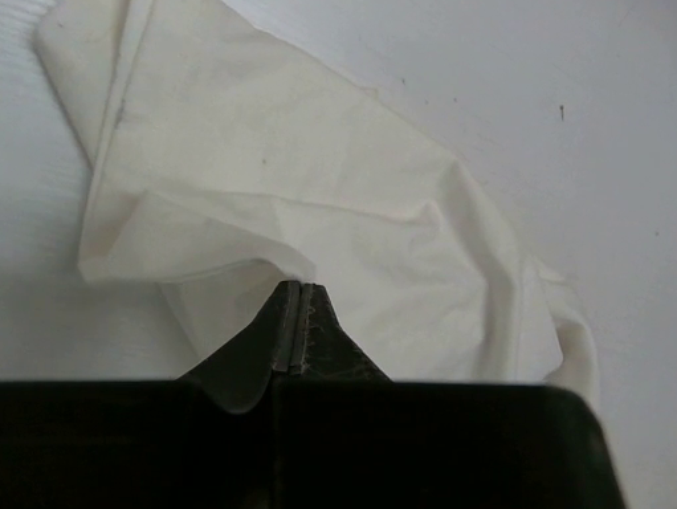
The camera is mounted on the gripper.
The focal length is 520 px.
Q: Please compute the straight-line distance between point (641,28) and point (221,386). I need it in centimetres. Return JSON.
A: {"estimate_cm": 39.6}
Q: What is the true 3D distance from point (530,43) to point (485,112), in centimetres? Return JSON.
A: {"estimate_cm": 5.2}
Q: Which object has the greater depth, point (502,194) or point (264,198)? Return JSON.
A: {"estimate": "point (502,194)"}
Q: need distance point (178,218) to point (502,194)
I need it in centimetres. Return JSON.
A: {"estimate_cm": 20.3}
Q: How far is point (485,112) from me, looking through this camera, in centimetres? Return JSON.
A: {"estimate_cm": 30.5}
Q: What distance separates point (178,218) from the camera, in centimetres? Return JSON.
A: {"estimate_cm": 21.5}
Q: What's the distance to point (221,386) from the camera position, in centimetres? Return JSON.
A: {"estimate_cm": 7.7}
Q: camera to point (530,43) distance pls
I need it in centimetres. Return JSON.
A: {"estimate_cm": 31.0}
